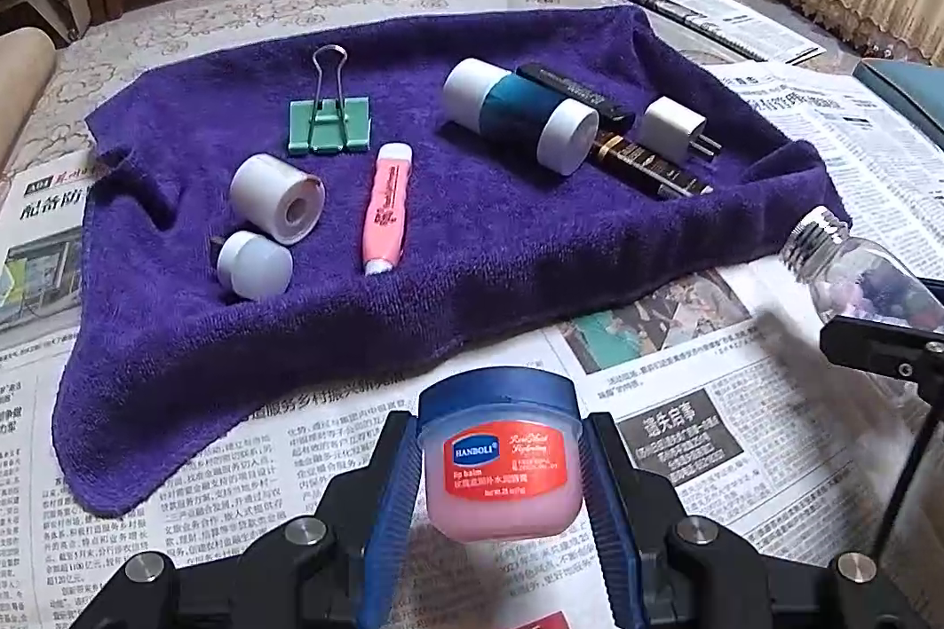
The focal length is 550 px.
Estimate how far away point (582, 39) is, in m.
0.359
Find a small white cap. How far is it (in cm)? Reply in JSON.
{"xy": [568, 136], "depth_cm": 24.3}
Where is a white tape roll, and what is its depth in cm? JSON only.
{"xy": [282, 200], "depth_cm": 20.1}
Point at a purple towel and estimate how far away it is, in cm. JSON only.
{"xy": [509, 247], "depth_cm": 18.3}
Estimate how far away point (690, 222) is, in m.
0.212
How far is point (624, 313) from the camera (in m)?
0.219
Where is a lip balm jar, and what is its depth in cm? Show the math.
Location: (499, 432)
Edge pixels: (424, 460), (578, 447)
Size in pixels = sqrt((578 - 424)^2 + (460 - 447)^2) = 155 px
True size: about 3.2 cm
Depth = focal length * true size / size in pixels = 550 * 3.2 / 155 = 11.4 cm
